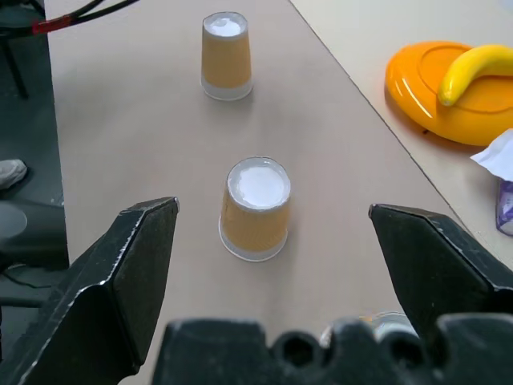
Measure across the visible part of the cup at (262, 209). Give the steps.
Actual span ≈ 5.5 cm
Edge pixels: (223, 206), (288, 212)
Span in pixels = √((288 − 223)² + (212 − 206)²) = 65 px
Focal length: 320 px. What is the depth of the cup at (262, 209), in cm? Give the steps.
Depth = focal length × actual span / span in pixels = 320 × 5.5 / 65 = 27.1 cm
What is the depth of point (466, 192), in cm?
36.5
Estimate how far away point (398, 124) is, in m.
0.417
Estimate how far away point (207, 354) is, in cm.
4.6
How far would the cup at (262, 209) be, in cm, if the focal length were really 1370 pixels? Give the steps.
Depth = focal length × actual span / span in pixels = 1370 × 5.5 / 65 = 115.9 cm
